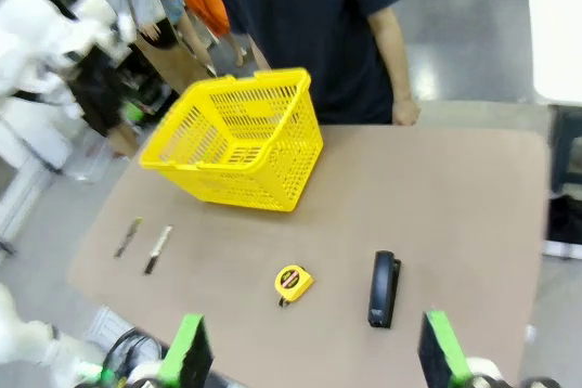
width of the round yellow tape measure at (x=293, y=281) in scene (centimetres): 6
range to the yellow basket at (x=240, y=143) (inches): 40
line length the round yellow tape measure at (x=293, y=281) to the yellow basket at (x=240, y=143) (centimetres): 46
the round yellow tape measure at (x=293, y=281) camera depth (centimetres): 68
